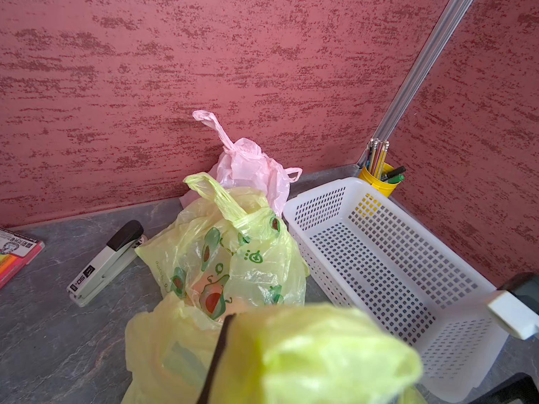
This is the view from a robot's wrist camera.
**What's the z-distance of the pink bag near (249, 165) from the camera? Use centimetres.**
44.7

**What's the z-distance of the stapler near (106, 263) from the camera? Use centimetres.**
40.5

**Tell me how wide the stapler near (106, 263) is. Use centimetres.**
5.3

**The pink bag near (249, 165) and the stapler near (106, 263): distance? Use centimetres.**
29.7

